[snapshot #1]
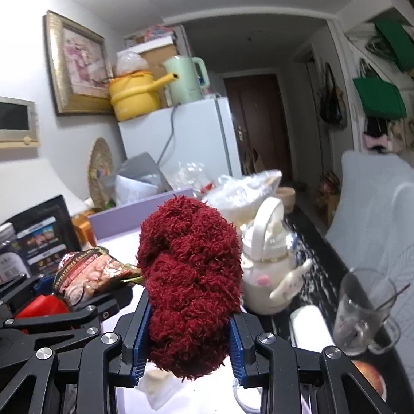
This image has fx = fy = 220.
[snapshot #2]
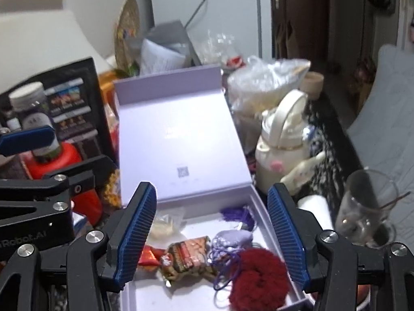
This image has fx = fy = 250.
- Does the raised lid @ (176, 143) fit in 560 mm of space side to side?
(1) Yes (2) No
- (1) Yes
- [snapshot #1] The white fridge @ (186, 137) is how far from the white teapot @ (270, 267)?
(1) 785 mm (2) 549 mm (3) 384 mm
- (1) 785 mm
